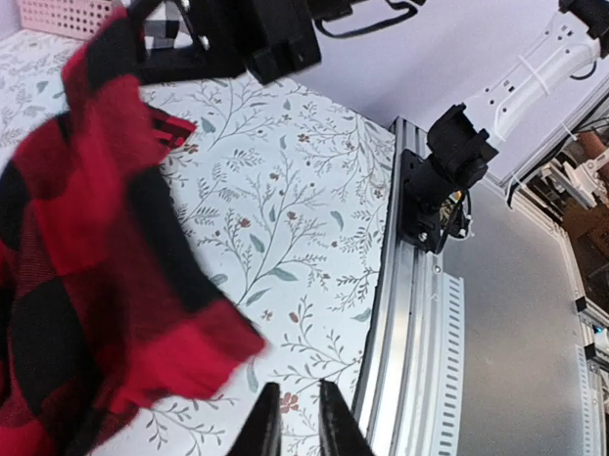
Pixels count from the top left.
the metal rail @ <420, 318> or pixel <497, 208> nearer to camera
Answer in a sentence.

Of the metal rail @ <420, 318> and pixel <497, 208>, the lower depth value goes to the metal rail @ <420, 318>.

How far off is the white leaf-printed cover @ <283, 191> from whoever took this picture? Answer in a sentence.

Measured from the camera, the white leaf-printed cover @ <283, 191> is 15.2 inches away.

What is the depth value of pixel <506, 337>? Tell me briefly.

The distance between the lens and pixel <506, 337> is 15.6 inches.

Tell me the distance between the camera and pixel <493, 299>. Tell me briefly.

The scene depth at pixel <493, 299> is 16.8 inches.

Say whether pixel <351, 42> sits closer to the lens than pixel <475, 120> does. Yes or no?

no

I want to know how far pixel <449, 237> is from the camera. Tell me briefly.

Pixel <449, 237> lies at roughly 18.1 inches from the camera.

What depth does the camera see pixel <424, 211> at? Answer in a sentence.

The estimated depth of pixel <424, 211> from the camera is 17.6 inches.

